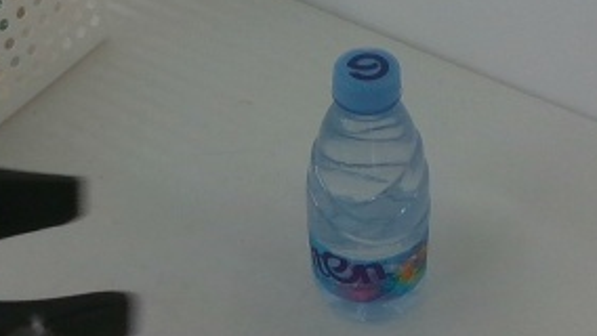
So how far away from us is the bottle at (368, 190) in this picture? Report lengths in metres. Maybe 0.458 metres.
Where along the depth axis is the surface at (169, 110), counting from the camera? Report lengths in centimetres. I'd estimate 66.2 centimetres.
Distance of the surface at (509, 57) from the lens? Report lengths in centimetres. Roughly 65.3 centimetres from the viewpoint.
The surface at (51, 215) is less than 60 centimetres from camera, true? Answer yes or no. Yes.
